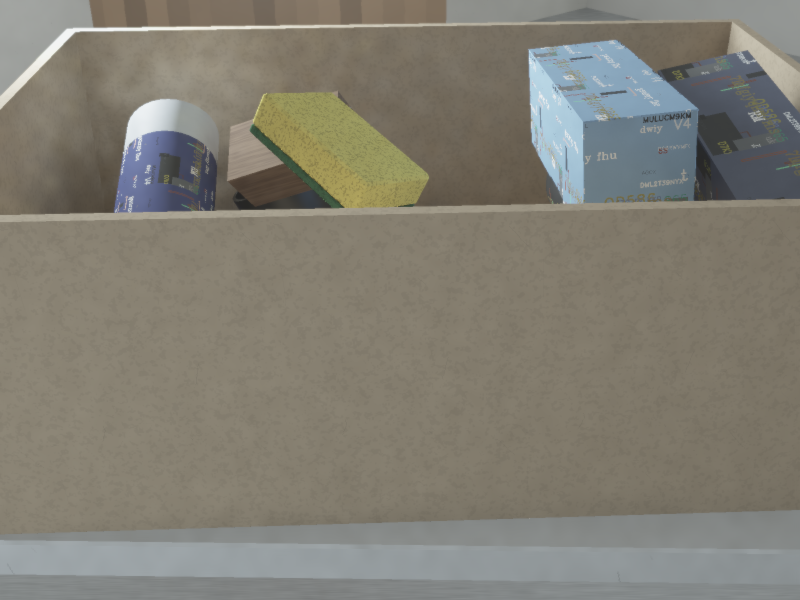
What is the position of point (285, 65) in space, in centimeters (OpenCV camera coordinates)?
(-10.3, -21.1, 87.4)

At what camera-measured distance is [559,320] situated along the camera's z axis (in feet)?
1.835

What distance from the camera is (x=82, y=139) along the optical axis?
0.866m

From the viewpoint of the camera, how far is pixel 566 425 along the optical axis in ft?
1.960

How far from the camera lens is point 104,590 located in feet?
4.947

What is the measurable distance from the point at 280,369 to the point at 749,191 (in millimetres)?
303

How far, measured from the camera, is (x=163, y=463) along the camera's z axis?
600mm

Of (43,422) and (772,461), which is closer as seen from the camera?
(43,422)

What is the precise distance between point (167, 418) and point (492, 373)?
196 millimetres

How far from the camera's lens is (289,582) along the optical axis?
1.520m

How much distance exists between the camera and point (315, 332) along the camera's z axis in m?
0.557

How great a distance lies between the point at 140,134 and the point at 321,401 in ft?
1.036

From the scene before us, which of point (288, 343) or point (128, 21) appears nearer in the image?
point (288, 343)

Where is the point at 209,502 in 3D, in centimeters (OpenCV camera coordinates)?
(-12.1, 12.9, 61.7)

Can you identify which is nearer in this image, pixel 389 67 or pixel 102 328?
pixel 102 328

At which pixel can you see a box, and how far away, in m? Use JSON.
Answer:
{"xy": [610, 126], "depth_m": 0.587}

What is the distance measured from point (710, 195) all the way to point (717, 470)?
7.16 inches

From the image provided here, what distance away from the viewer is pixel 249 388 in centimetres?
57.4
